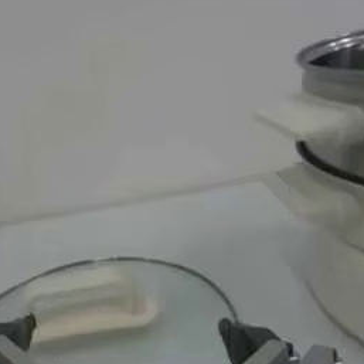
- How far away does point (x=51, y=76) sit from the point where this was shot?
a) 11.7 inches
b) 24.8 inches
c) 5.5 inches
- b
- Would point (x=39, y=94) be more than 53 inches from the camera in this shot?
a) No
b) Yes
- a
- Tell me how far into the scene point (x=60, y=336) sits, measured from the camera.
a) 7.6 inches
b) 15.2 inches
c) 3.7 inches
- b
- Distance of point (x=302, y=107) from the lens?
a) 13.3 inches
b) 18.8 inches
- a
